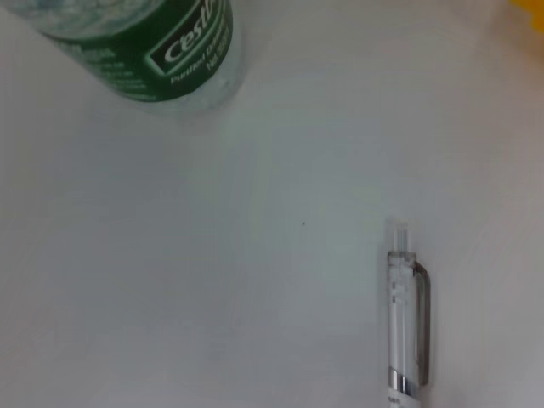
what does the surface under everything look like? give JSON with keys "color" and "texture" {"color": "light grey or white", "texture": "smooth"}
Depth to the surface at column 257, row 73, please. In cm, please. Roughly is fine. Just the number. 22
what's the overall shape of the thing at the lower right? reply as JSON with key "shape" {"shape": "long and thin"}
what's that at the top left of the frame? a water bottle
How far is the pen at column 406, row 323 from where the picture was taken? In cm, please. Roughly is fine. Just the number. 20
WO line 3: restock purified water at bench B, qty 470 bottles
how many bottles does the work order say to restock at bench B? The work order says to restock 470 bottles.
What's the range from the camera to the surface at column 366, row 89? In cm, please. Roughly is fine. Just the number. 22
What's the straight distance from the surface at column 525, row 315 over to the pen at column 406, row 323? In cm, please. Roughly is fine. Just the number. 4
